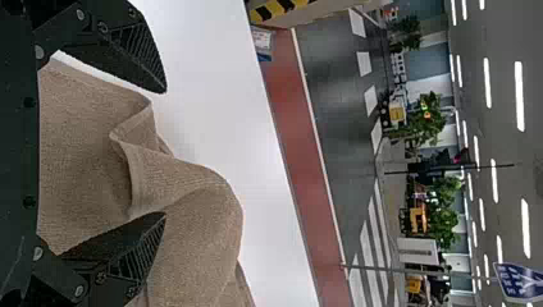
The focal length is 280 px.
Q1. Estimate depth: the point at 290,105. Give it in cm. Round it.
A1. Around 261 cm.

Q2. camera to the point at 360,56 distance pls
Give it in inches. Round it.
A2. Around 259 in.

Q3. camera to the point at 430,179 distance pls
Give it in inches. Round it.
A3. Around 502 in.

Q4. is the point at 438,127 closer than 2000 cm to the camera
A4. Yes.

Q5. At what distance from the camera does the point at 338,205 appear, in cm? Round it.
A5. Around 363 cm.

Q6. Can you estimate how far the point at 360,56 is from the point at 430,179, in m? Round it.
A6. Around 8.84 m.

